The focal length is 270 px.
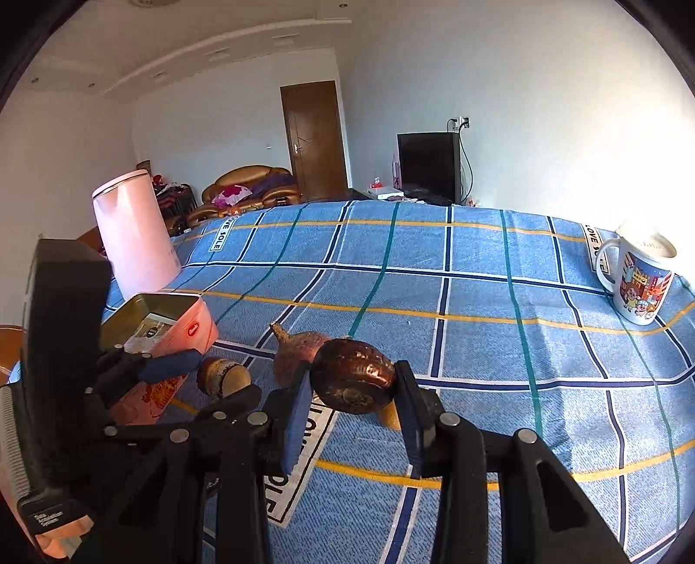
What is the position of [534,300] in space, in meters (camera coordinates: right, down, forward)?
(0.199, 0.002, 0.239)

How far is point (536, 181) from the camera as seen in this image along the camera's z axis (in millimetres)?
948

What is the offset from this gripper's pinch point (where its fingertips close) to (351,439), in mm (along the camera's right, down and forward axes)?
(-1, 53, 25)

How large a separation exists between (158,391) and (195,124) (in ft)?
14.96

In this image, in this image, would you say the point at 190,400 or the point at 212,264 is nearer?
the point at 190,400

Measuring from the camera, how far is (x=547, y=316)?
0.21 m

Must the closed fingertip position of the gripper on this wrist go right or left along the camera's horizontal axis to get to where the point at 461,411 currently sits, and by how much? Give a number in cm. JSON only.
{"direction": "right", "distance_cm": 7.3}

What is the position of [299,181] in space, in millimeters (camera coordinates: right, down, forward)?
(-842, -1925, 4007)

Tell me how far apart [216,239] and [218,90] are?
4.30m

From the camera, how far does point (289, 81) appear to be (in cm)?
306.5

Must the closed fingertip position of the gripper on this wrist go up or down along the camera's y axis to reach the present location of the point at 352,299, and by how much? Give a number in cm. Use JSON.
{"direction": "up", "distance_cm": 3.6}

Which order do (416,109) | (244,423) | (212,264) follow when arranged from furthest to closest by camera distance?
1. (416,109)
2. (212,264)
3. (244,423)

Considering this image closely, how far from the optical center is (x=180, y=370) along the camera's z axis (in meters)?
0.17

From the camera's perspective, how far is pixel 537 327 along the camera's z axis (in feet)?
0.67

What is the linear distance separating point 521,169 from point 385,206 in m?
1.14

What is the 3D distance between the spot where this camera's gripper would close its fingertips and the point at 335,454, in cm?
6.2

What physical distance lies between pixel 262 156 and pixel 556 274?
4.31m

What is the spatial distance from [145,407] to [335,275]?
25.7 cm

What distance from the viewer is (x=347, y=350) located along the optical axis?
10.9 cm

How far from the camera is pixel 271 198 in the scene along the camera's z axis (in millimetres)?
3043

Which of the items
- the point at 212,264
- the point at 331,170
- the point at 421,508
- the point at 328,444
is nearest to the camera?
the point at 421,508

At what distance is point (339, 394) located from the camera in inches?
4.14

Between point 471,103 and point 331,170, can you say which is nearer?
point 471,103

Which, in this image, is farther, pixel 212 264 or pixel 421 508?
pixel 212 264

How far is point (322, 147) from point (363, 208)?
13.776ft

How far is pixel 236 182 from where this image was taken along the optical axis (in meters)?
3.27

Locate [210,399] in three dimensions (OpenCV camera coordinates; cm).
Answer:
(-11.3, 8.2, 18.4)
